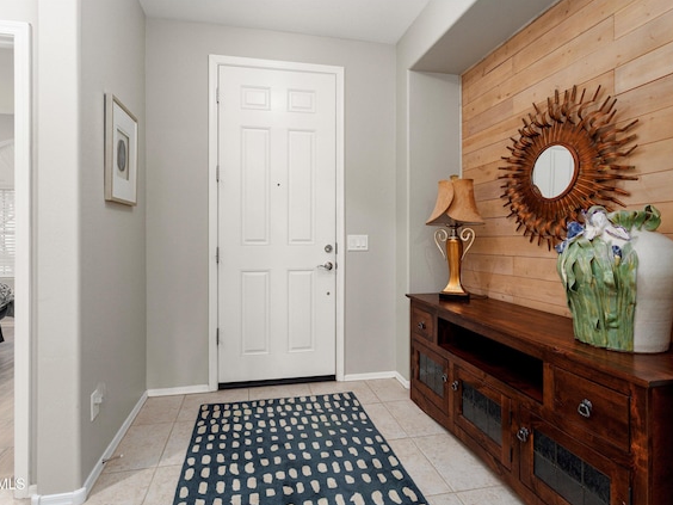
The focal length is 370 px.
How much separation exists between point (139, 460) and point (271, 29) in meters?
2.86

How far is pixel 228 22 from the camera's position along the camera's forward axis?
2568 millimetres

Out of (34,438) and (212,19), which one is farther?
(212,19)

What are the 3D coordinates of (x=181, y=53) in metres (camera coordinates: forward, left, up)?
(2.55, 1.09, 1.41)

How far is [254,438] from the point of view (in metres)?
2.00

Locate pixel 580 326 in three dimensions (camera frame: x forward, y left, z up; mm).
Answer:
(1376, -884, -269)

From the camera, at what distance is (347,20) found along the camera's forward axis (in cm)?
259

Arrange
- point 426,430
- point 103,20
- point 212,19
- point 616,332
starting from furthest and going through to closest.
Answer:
point 212,19
point 426,430
point 103,20
point 616,332

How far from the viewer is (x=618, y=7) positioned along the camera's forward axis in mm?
1625

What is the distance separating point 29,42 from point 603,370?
2392 millimetres

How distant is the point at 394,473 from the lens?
1.72 m

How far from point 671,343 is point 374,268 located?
178 cm

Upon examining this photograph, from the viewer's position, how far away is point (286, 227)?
9.00 ft

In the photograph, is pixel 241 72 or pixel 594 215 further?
pixel 241 72

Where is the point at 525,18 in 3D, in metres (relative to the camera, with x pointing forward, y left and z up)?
(2.10, -1.05, 1.31)

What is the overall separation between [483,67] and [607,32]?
92 cm

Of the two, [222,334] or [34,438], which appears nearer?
[34,438]

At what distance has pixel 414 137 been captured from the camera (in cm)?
269

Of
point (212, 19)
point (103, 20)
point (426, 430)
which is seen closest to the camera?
point (103, 20)

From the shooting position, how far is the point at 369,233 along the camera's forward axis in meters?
2.88

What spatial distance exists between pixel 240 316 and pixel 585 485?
2120mm

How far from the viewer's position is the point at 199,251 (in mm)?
2596

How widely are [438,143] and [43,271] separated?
2.48 meters
